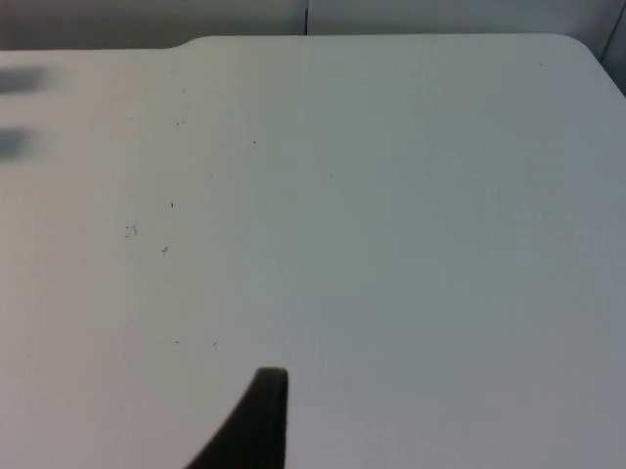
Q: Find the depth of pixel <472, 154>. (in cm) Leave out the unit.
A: 61.9
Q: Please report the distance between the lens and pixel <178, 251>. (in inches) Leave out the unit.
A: 20.2
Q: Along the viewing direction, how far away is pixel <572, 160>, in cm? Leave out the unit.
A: 62.0
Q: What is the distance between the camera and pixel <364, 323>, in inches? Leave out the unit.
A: 18.5
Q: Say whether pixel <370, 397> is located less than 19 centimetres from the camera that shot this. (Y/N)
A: N
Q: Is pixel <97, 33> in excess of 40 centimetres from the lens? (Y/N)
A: Y
